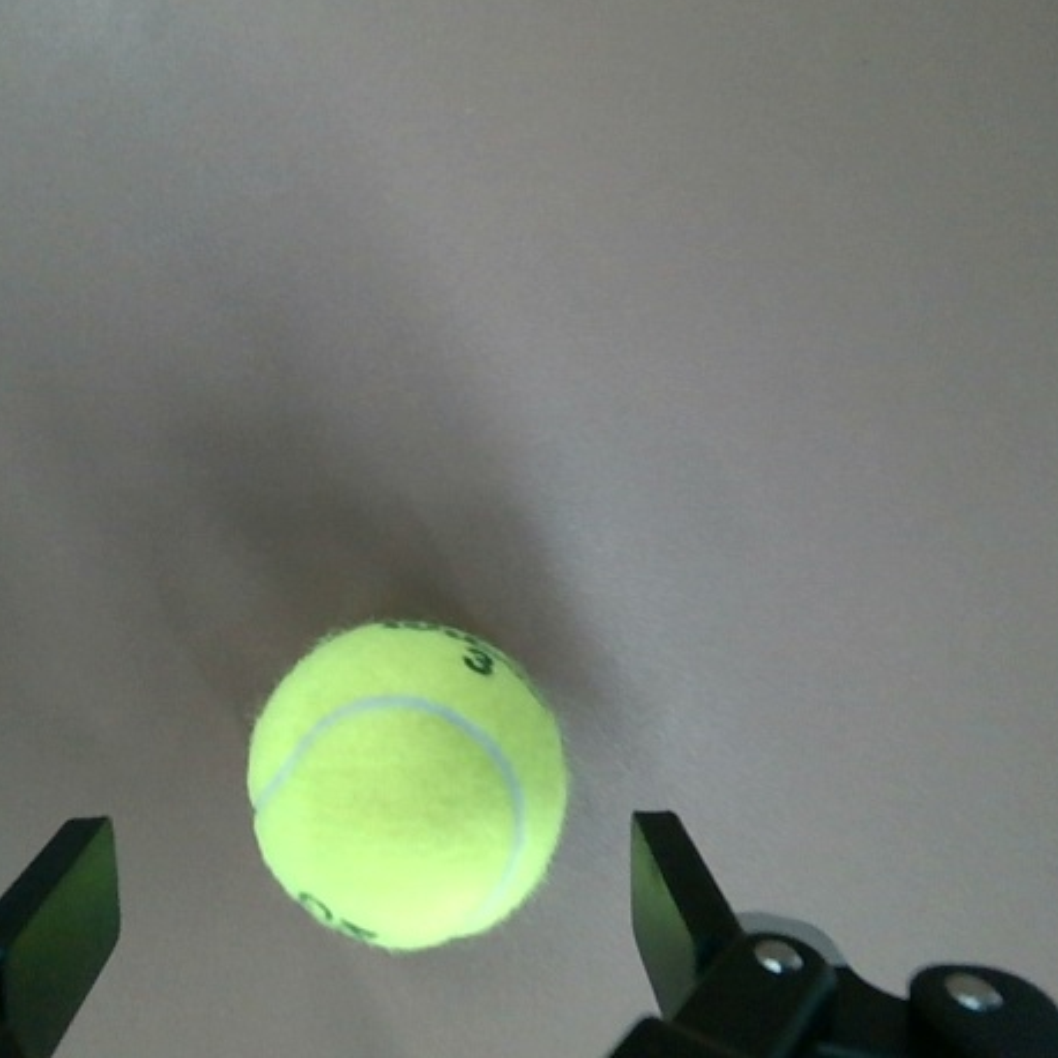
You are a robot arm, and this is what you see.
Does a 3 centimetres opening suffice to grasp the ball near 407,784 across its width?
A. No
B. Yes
A
